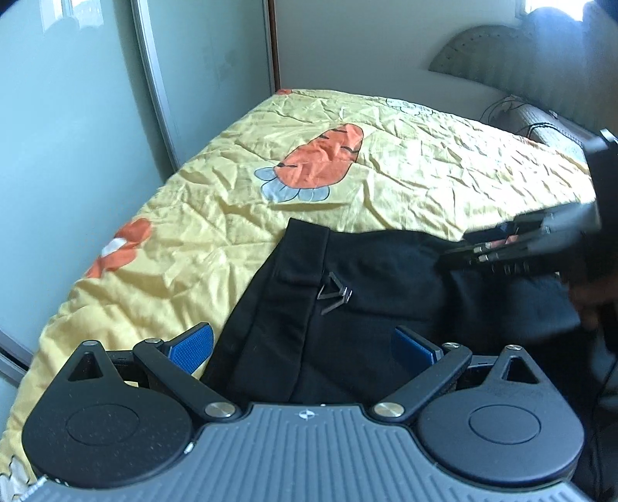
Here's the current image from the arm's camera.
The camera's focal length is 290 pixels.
If I'm looking through this camera, how far away is point (308, 137)? Use centimeters.

40.3cm.

Distance of point (489, 170) from the lens? Use centimeters.

36.5cm.

How far back from the lens is the pants at (348, 305)? Use centimeters.

21.4cm.

